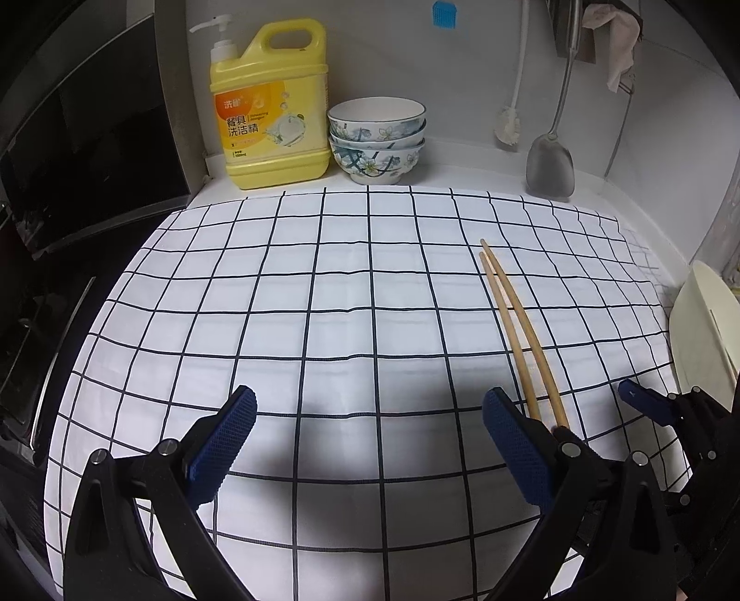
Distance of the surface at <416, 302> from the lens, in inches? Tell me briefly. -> About 8.2 inches from the camera.
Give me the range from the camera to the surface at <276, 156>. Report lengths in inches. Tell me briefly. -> 11.5 inches, roughly.
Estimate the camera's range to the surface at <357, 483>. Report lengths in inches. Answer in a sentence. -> I'd estimate 5.1 inches.
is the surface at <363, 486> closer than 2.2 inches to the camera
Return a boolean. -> False
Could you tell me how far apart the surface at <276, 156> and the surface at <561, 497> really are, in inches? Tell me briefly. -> Somewhere around 14.7 inches.
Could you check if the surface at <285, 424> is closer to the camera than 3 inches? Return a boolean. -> False
